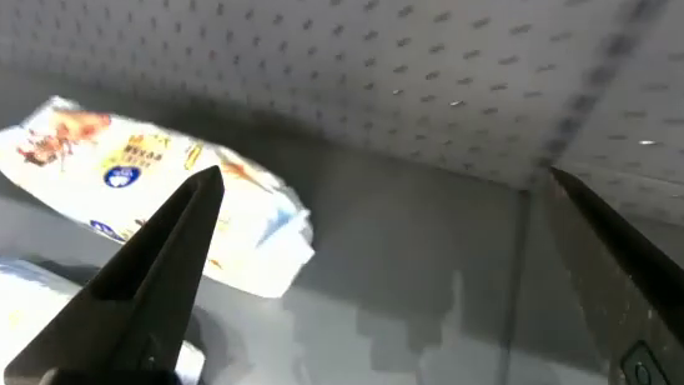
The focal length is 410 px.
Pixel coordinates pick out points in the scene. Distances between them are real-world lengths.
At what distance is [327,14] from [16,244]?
368mm

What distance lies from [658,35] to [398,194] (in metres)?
0.220

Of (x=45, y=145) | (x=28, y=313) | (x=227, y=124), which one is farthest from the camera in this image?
(x=227, y=124)

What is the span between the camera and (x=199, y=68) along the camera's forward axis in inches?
16.27

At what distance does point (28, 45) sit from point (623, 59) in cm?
59.0

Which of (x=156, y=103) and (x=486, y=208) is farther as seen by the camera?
(x=156, y=103)

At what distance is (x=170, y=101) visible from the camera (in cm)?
46.8

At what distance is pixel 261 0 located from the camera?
33.1cm

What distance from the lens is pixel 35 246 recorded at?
405 mm

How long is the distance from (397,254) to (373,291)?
0.040 metres

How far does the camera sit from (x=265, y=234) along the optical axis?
0.885 feet

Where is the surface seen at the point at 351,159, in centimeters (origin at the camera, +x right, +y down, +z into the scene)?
(0.8, -3.2, 41.2)

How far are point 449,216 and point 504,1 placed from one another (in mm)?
185

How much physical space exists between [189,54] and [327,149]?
0.161 meters

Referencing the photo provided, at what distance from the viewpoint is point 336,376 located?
12.18 inches

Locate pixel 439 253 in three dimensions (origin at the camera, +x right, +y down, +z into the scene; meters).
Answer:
(0.084, 0.053, 0.362)

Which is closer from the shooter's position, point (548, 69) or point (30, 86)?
point (548, 69)

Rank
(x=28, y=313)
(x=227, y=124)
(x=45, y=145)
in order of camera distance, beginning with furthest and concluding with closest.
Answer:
(x=227, y=124) > (x=45, y=145) > (x=28, y=313)

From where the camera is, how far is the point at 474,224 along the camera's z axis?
14.75 inches

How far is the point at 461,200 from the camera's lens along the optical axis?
388 mm

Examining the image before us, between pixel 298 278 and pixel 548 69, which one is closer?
pixel 548 69

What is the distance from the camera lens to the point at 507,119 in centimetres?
32.5

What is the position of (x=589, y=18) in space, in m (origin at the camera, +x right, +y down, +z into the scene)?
(0.148, -0.104, 0.249)
